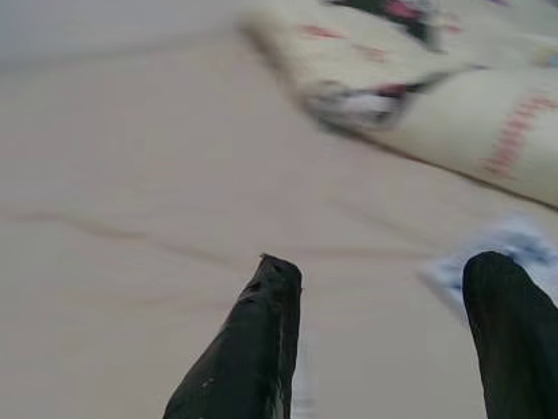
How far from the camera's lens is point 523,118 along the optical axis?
2.383ft

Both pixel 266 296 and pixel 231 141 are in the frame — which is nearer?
pixel 266 296

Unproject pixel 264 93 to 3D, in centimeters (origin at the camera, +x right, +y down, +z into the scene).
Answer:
(-2.4, -19.3, 92.9)

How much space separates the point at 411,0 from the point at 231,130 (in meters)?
0.473

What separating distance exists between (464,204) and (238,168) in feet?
1.048

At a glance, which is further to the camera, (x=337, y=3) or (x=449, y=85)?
(x=337, y=3)

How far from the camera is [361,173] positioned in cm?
78.7

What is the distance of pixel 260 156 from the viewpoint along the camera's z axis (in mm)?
814

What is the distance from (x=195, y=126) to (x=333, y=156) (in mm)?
219

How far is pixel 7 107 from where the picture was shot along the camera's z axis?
2.935ft

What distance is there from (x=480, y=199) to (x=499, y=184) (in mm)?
39

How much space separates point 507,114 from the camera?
0.736m

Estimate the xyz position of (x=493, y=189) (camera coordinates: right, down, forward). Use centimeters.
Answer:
(30.4, -2.8, 75.7)

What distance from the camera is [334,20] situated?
96.2cm

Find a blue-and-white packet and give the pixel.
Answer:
(549,284)

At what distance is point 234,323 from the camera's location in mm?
81

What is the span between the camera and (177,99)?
35.89 inches

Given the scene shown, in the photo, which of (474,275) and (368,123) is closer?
(474,275)
